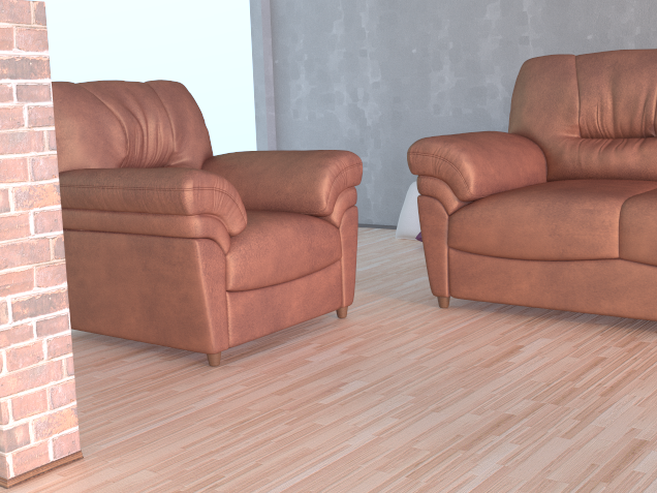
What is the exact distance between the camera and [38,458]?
6.77 ft

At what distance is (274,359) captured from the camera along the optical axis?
9.62ft

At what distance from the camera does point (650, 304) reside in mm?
3038

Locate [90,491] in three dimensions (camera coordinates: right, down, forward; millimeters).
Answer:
(-514, 529, 1972)

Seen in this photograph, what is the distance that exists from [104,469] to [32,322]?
38cm

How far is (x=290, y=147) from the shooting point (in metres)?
6.05

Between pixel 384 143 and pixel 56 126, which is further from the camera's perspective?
pixel 384 143

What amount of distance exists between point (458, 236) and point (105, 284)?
129cm

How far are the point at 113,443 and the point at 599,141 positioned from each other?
7.89ft

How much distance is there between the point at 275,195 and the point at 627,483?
5.77 ft

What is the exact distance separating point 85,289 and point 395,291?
53.0 inches

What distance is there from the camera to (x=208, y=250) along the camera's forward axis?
2.76 meters

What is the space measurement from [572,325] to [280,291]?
103cm

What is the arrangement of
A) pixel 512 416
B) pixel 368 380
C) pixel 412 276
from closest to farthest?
pixel 512 416
pixel 368 380
pixel 412 276

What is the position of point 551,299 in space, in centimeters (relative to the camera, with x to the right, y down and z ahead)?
(78, 18, 324)

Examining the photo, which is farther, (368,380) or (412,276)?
(412,276)

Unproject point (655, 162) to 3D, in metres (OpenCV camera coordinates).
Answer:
(1.24, -0.32, 3.54)

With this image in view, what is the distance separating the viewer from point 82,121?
3.17 metres

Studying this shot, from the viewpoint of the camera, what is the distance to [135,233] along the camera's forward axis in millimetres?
2860

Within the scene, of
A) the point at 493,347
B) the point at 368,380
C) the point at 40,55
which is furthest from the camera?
the point at 493,347

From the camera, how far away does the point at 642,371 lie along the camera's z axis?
2682mm

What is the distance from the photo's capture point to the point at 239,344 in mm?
2920

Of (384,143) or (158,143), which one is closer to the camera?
(158,143)
